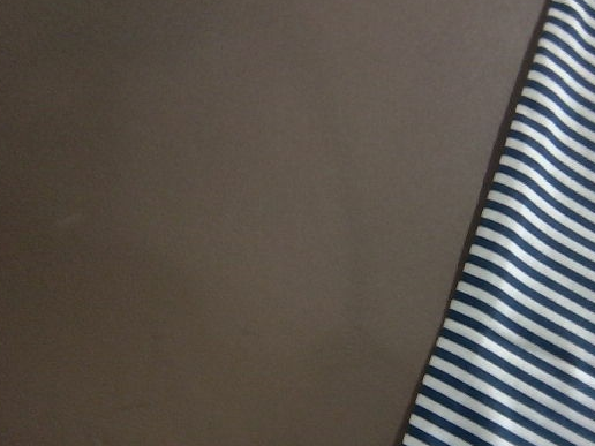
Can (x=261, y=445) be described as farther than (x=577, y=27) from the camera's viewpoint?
No

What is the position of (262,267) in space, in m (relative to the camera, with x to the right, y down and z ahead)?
(-0.011, 0.014, 0.167)

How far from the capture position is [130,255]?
0.165 m

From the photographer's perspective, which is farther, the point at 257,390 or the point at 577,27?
the point at 577,27

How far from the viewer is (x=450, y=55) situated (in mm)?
181

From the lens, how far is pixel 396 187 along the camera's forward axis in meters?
0.174

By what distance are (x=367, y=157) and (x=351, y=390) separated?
74 millimetres

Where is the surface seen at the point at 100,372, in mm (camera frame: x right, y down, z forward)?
(-58, 45, 160)

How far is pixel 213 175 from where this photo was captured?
17.0cm

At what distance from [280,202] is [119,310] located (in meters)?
0.059

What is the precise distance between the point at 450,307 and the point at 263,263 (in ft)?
0.202

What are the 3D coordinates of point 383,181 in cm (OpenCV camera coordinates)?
(2.8, -1.3, 17.4)

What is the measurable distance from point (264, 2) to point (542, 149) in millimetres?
104

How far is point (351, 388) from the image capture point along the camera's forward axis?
164mm

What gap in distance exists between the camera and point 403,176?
174 mm

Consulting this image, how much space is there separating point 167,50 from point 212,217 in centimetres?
5.6

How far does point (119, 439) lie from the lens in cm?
15.7

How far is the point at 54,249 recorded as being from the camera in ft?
0.537

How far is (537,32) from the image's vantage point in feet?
0.607

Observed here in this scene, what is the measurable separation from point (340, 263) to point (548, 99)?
9.0 cm
